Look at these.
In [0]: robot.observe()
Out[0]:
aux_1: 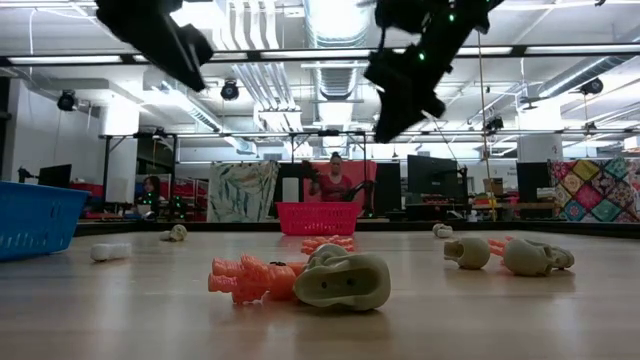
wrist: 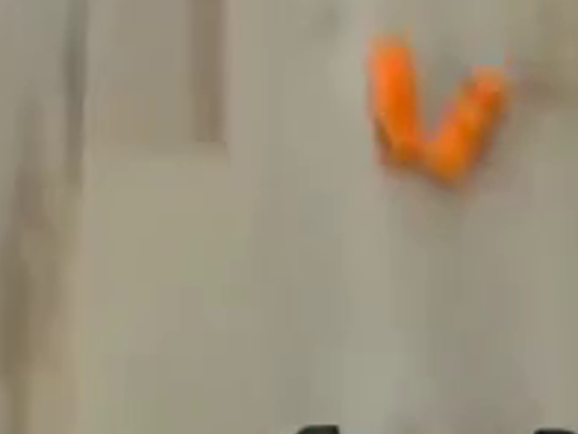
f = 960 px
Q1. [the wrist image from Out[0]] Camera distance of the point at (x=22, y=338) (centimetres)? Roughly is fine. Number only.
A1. 27

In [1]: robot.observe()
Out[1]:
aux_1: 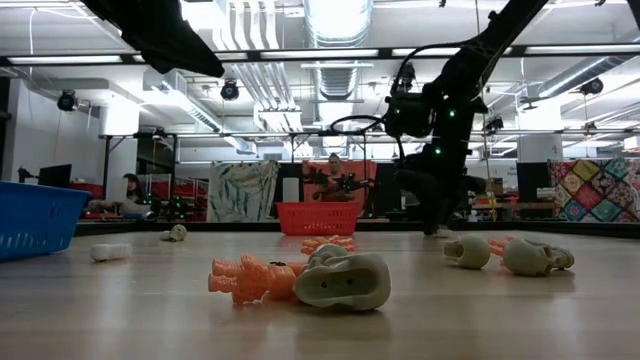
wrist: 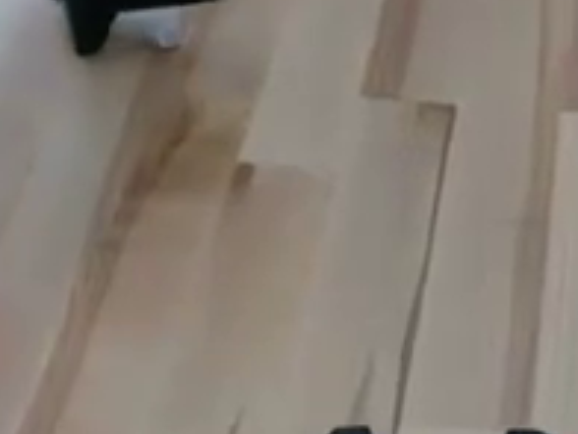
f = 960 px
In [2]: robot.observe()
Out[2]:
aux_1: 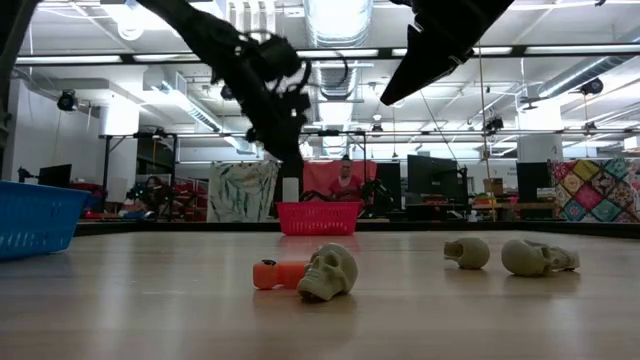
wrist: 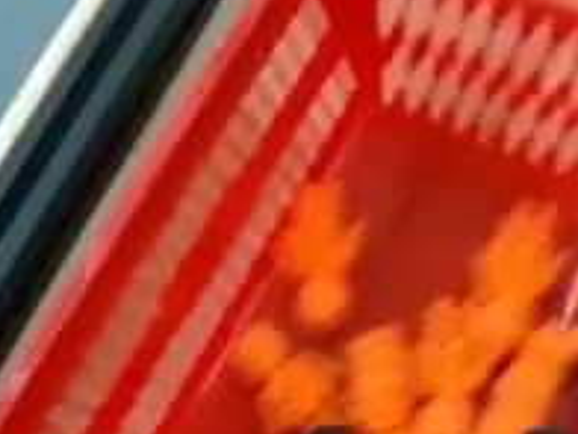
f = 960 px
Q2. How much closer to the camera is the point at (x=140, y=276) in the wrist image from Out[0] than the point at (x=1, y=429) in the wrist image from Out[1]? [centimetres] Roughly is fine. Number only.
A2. 6

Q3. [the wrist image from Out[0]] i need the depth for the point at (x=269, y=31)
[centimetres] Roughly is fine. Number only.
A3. 30

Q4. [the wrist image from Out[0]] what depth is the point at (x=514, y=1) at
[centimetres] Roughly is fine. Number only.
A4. 30

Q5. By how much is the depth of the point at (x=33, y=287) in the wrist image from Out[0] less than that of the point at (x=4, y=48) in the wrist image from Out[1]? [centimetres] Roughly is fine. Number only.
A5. 20

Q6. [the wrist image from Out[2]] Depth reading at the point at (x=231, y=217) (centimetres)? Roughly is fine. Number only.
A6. 22

